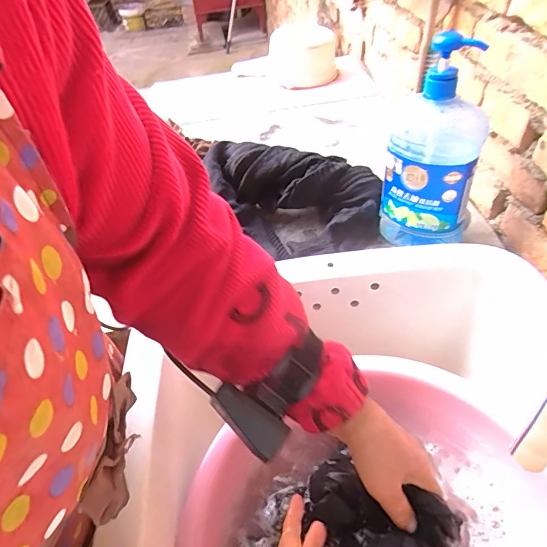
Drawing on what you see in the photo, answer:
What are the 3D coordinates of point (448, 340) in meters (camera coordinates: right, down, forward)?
(0.204, 0.079, 0.491)

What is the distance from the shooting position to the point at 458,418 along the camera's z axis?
447 millimetres

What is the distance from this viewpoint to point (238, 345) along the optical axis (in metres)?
0.325

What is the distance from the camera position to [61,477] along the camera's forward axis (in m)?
0.143

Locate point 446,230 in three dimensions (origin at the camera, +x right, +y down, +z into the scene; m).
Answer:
(0.231, -0.057, 0.561)

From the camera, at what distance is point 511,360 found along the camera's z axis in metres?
0.467

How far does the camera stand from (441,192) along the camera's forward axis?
0.521 meters

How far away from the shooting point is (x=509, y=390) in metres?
0.468

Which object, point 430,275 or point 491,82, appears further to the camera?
point 491,82

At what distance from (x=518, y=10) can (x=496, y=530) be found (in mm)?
576

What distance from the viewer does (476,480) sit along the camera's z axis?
0.432 meters

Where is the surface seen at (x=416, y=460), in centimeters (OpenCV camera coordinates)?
(12.0, 15.8, 35.5)

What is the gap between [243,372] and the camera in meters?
0.332

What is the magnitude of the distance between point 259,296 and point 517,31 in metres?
0.489

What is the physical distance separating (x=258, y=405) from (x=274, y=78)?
3.811 ft

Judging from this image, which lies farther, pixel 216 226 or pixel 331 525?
pixel 331 525

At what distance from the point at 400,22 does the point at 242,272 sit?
0.893 meters

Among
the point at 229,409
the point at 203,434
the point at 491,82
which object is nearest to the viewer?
the point at 229,409

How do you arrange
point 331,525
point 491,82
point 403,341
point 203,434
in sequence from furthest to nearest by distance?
point 491,82
point 403,341
point 203,434
point 331,525

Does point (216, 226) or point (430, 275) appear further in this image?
point (430, 275)

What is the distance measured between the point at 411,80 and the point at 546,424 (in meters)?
0.832

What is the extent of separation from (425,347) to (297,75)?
976mm

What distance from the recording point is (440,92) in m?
0.485
